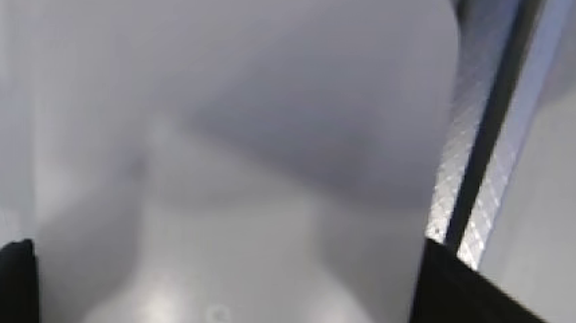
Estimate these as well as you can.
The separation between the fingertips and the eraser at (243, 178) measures 29 millimetres.
